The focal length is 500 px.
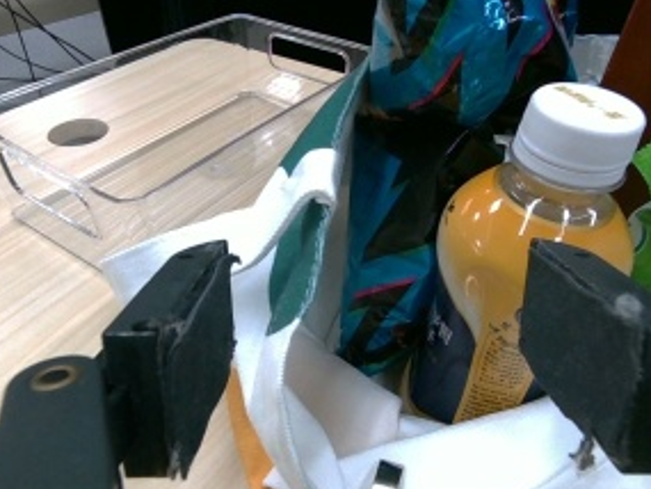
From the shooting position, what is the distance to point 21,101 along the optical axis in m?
0.332

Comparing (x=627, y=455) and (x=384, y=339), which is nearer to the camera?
(x=627, y=455)

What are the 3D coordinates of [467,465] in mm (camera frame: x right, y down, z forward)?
(48, 74, 165)

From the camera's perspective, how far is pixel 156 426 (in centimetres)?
6.6

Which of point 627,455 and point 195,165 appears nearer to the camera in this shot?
point 627,455

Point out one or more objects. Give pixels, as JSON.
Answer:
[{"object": "orange juice bottle", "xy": [517, 273]}]

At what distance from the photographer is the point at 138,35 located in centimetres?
138.6

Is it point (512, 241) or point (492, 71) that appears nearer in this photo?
point (512, 241)

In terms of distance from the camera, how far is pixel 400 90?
170 millimetres

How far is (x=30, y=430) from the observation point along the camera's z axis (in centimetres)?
5.3

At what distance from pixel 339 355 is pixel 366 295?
0.036 metres

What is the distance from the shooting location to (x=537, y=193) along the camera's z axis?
137mm

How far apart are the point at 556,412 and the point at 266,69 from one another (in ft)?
1.604

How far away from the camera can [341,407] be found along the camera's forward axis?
199 mm

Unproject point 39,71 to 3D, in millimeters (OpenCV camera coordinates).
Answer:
(-979, -594, 1716)

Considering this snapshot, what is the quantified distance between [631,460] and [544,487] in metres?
0.102

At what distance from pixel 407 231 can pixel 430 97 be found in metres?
0.053

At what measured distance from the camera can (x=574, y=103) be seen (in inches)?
5.06
